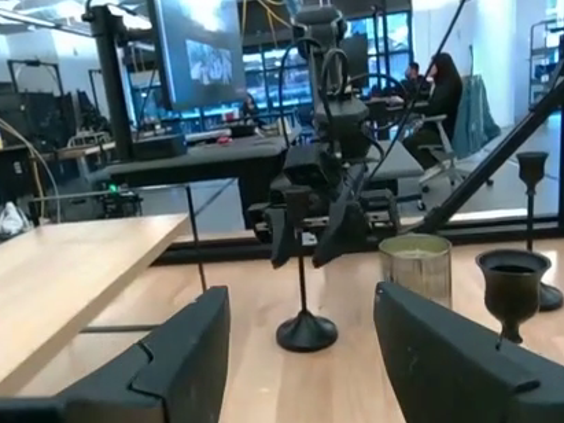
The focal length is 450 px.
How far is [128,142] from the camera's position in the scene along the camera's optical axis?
46.16 inches

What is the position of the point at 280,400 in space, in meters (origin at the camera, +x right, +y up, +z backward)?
(-0.002, -0.169, -0.394)

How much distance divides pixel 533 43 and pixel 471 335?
5.12m

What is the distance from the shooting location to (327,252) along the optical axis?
47.5 cm

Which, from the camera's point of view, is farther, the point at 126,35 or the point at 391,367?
the point at 126,35

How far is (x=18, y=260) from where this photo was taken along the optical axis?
1.288ft

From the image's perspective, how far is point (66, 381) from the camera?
453 mm

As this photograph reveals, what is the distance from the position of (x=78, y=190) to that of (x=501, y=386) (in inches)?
196.02

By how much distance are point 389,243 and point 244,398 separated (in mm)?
231

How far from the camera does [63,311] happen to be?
10.72 inches

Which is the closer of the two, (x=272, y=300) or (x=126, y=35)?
(x=272, y=300)

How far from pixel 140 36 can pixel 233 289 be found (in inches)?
33.33

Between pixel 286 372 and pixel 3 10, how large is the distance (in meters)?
5.55

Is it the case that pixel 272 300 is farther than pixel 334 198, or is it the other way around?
pixel 272 300

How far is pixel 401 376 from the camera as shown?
0.09 metres

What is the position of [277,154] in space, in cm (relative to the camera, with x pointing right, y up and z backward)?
(-1.2, 13.7, -108.2)

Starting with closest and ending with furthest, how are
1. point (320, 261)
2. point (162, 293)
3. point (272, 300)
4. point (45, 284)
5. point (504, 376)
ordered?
1. point (504, 376)
2. point (45, 284)
3. point (320, 261)
4. point (272, 300)
5. point (162, 293)

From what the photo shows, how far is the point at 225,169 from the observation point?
43.11 inches

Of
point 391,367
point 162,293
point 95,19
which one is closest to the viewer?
point 391,367

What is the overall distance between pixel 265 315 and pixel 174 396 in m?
0.51

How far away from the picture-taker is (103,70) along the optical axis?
45.33 inches

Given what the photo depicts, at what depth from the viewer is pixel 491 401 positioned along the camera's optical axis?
0.06 meters

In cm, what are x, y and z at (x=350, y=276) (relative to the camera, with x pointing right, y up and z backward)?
(9.7, -9.4, -64.3)
